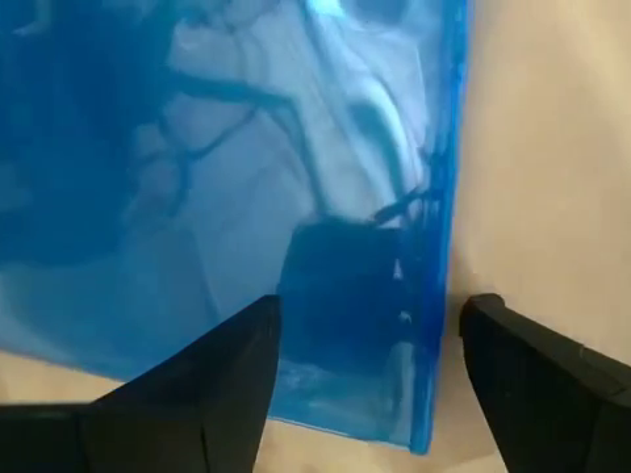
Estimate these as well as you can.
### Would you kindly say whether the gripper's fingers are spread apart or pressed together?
The gripper's fingers are spread apart.

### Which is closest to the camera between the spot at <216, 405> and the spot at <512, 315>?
Going with the spot at <216, 405>.

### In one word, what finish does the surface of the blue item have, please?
Glossy

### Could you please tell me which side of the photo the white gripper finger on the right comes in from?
The finger on the right is actually black, and it comes in from the lower right.

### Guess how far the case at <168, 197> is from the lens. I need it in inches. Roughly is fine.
Somewhere near 5 in.

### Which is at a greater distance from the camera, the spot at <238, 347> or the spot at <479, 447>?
The spot at <479, 447> is the farther one.

